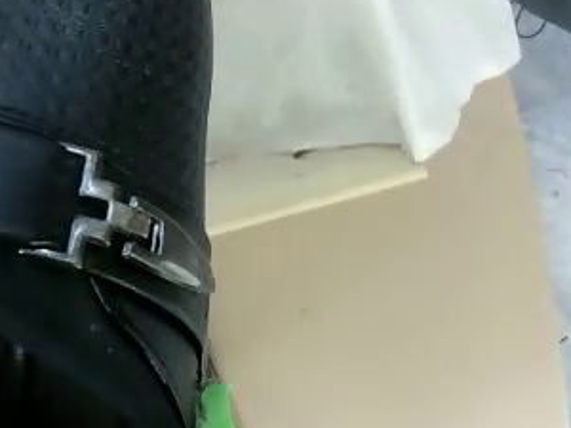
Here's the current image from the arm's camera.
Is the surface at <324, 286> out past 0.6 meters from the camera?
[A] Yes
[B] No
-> B
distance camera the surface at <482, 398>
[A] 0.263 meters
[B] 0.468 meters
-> B
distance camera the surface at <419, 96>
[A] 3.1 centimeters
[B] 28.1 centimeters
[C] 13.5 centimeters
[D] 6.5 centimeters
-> B
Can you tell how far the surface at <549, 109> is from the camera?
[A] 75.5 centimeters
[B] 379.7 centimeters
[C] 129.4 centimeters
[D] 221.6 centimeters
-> C
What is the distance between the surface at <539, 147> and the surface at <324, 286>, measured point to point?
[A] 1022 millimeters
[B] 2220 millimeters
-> A
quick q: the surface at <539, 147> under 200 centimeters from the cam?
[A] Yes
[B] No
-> A
